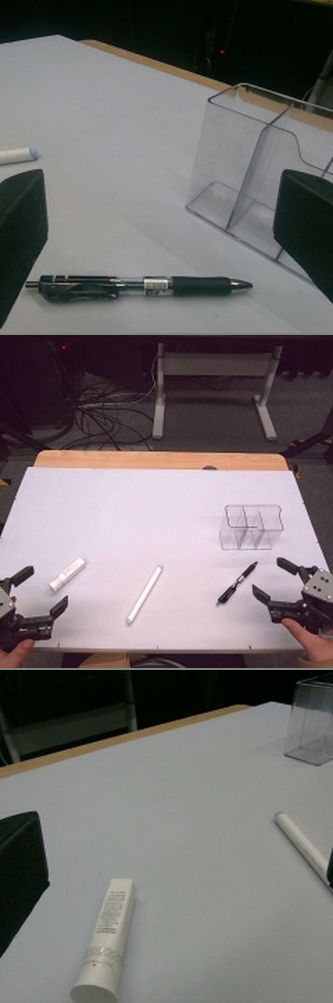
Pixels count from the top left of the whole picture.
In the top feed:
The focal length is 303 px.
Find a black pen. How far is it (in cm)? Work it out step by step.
Location: (140, 286)
Edges: (38, 288), (247, 288)
Apparent size = 247 − 38 = 209 px
Physical size ≈ 13.4 cm
Depth = focal length × physical size / apparent size = 303 × 13.4 / 209 = 19.4 cm
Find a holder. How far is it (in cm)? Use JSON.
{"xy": [255, 175], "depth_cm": 20.5}
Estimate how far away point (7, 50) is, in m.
0.605
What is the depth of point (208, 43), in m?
1.920
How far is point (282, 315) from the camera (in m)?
0.190
